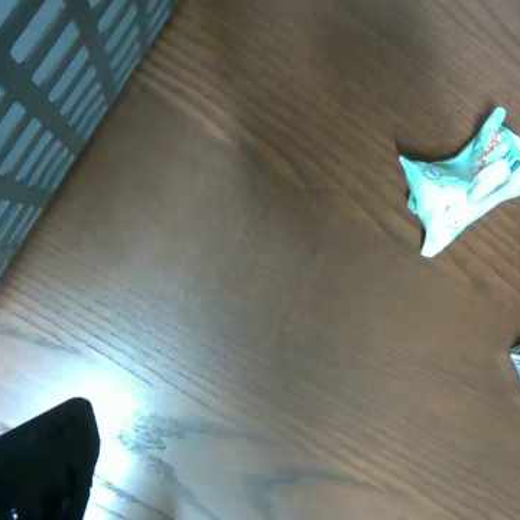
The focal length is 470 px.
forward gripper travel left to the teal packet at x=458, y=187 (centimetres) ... 26.9
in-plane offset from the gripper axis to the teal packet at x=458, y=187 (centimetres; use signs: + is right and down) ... 10.3, 3.2
